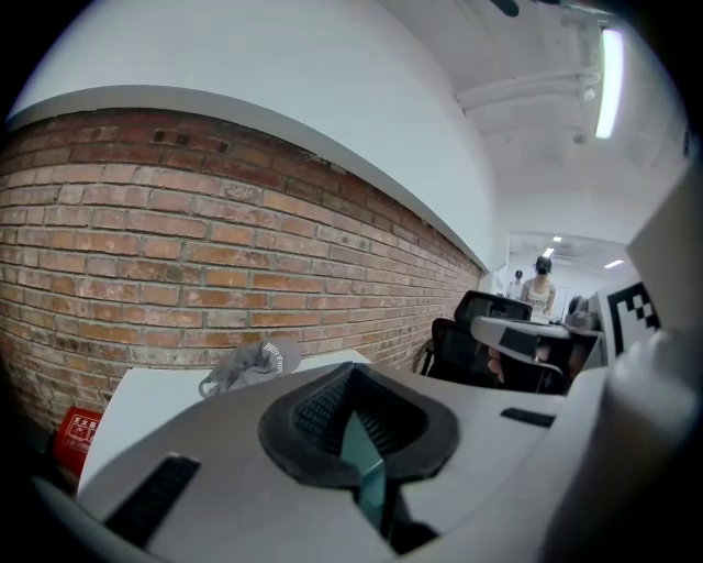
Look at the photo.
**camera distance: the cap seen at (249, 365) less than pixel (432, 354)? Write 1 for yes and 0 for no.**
1

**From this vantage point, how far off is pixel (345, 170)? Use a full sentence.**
Seen from the camera, pixel (345, 170) lies at a depth of 21.5 inches.

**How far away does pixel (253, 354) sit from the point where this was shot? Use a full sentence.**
From the look of it, pixel (253, 354) is 14.7 inches from the camera.

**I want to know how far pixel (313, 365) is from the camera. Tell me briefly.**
Along the camera's viewing axis, pixel (313, 365) is 21.1 inches out.

